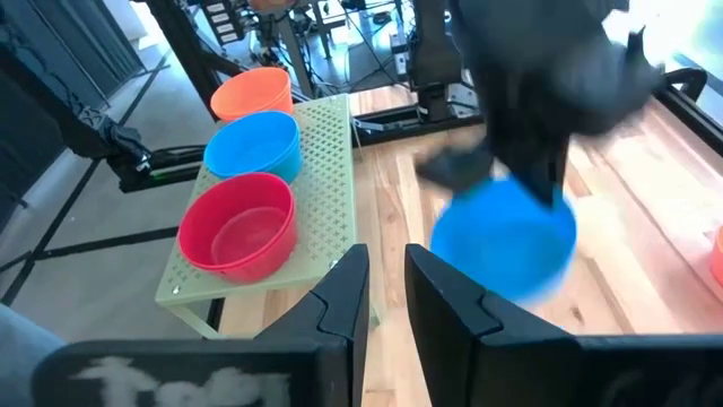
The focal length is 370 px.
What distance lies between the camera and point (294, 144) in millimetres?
431

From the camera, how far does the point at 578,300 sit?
424mm

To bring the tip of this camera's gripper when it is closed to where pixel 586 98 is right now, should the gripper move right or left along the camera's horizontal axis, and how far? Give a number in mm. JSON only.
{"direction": "right", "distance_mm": 121}

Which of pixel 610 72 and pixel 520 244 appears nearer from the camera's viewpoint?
pixel 610 72

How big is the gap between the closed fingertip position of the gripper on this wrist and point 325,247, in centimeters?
27.6

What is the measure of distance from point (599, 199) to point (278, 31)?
1.458 metres

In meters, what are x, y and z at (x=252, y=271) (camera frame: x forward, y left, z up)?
(0.344, 0.100, -0.065)

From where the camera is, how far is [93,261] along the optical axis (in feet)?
6.163

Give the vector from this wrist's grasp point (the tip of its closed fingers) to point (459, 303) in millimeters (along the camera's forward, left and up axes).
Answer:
(-38, -9, -1)

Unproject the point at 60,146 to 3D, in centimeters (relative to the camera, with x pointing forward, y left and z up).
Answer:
(262.8, 215.4, 40.2)

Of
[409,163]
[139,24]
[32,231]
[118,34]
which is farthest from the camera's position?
[139,24]

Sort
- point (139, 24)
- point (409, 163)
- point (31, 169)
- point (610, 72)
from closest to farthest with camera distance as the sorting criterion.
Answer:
point (610, 72)
point (409, 163)
point (31, 169)
point (139, 24)

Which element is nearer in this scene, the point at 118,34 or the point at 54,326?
the point at 54,326

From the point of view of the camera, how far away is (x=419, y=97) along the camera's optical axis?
2.150 ft

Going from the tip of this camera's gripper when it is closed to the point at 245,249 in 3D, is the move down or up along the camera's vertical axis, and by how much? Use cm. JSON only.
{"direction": "down", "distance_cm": 3.1}

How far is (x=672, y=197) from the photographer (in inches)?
19.13

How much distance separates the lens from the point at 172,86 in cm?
309.2

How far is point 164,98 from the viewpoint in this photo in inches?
116.84

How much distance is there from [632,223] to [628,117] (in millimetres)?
336

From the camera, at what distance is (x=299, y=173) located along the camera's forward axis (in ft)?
1.532

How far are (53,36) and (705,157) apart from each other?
3.678 m

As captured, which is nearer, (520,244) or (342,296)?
(342,296)

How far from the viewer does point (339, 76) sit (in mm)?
2448

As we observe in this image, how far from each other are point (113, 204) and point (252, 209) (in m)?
2.214

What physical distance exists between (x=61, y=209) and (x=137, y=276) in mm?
978

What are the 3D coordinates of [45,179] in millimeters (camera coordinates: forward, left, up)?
(2515, 2163, 158)

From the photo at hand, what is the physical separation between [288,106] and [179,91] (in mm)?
2936
